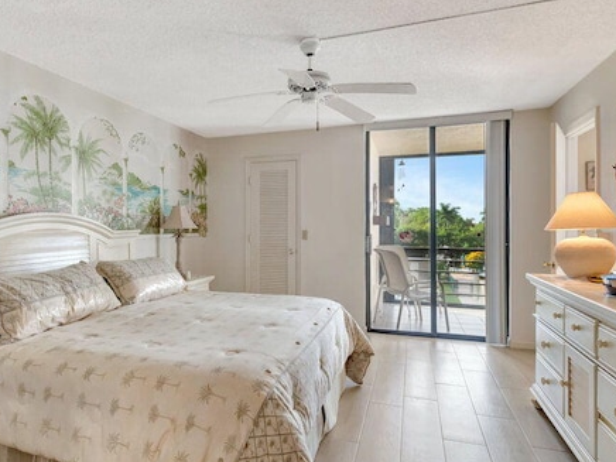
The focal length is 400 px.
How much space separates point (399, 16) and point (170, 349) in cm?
211

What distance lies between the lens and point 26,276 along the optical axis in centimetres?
210

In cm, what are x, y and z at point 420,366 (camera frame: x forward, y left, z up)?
(365, -96, -119)

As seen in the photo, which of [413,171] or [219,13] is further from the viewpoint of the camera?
[413,171]

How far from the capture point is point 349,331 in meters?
3.02

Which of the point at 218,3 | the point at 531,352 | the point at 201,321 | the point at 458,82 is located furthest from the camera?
the point at 531,352

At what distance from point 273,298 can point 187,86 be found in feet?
6.12

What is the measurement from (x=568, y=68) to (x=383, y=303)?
296 cm

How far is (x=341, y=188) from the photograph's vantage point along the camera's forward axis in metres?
4.79

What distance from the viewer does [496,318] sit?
4.43 m

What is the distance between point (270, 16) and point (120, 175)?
2167 mm

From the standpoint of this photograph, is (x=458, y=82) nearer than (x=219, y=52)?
No

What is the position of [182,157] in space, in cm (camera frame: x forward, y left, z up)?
(456, 150, 88)

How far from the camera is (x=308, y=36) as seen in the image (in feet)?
7.81

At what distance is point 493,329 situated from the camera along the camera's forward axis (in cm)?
444

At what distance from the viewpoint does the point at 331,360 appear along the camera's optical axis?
2.29 m

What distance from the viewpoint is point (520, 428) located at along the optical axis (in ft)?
8.57

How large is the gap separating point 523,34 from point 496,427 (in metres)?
2.39

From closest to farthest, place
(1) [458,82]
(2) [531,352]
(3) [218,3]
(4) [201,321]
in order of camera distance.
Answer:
(3) [218,3]
(4) [201,321]
(1) [458,82]
(2) [531,352]

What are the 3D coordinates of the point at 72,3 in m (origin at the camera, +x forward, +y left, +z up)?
(1.90, 1.21, 1.17)

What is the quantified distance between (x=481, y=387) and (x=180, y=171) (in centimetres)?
362

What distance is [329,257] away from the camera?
4.82 m
